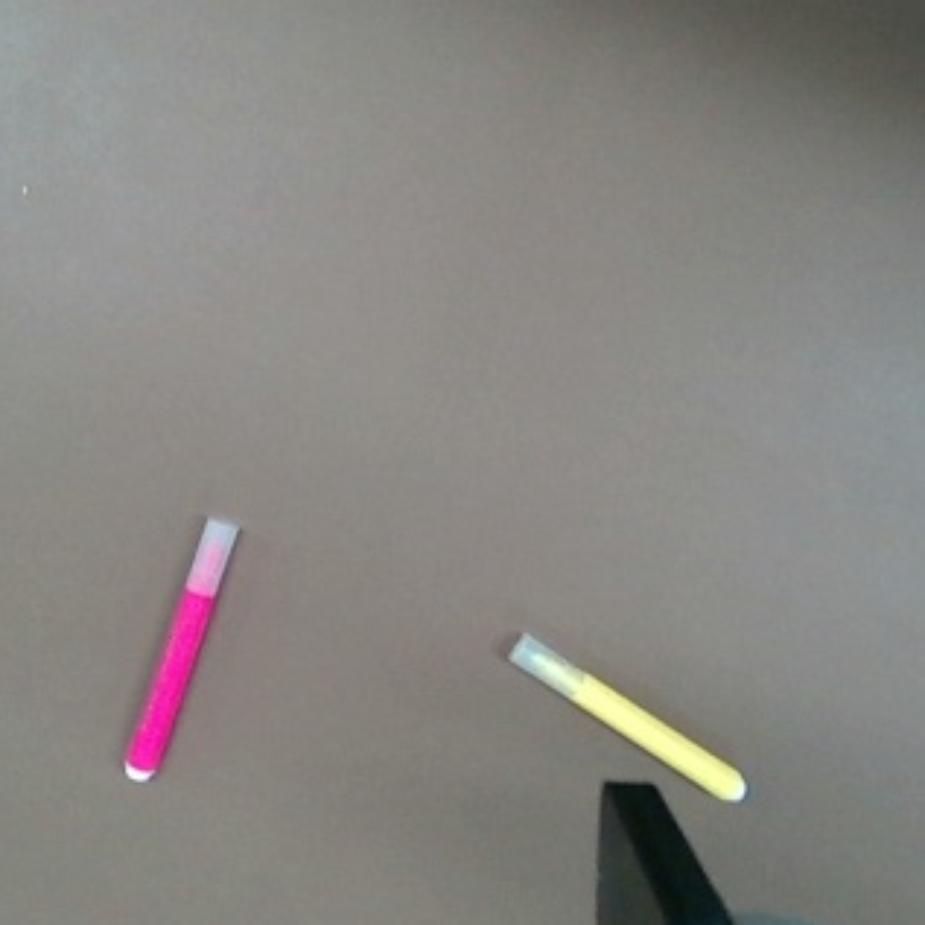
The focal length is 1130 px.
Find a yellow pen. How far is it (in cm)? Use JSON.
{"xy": [628, 719], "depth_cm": 55.0}
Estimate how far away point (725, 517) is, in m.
0.55
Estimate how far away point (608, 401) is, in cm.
55.2
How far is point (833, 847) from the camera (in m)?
0.56
